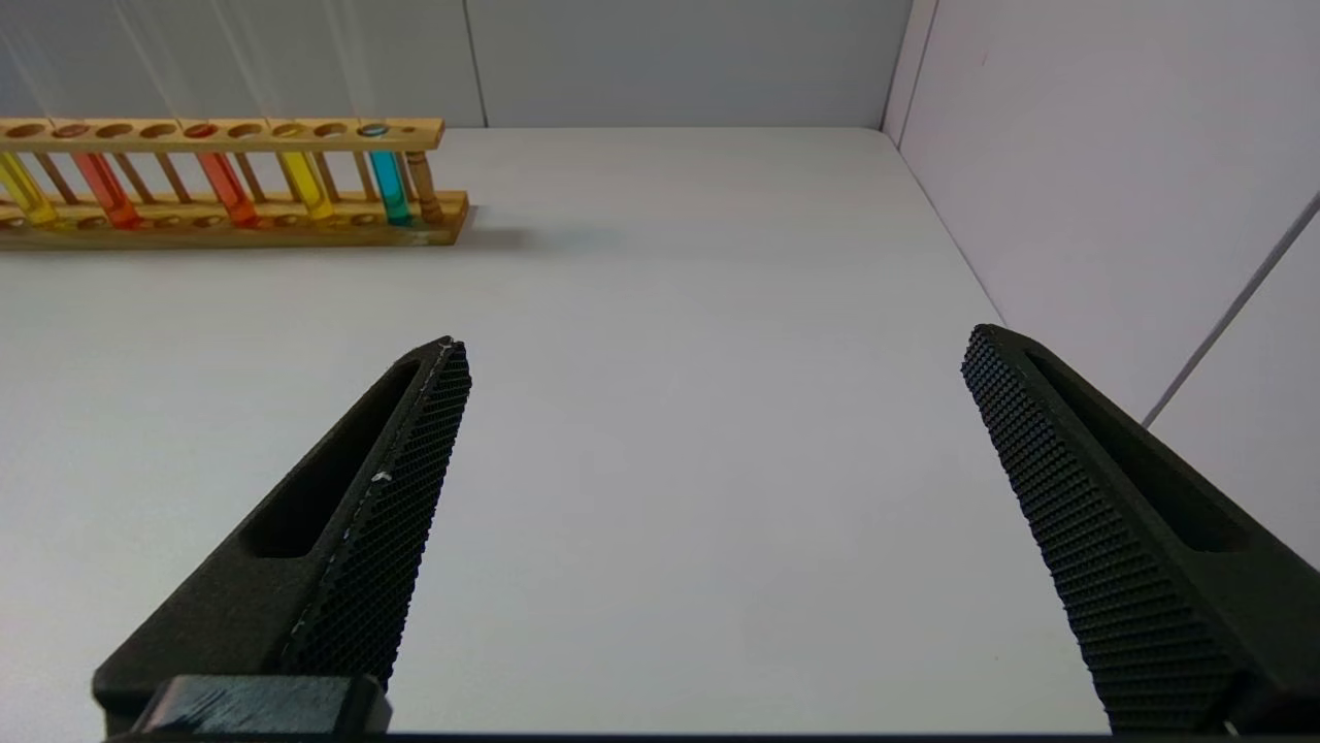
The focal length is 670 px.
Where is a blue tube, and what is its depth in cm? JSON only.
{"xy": [388, 187], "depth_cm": 50.5}
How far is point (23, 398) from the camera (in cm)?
34.8
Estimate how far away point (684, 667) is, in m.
0.258
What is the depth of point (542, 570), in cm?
28.9
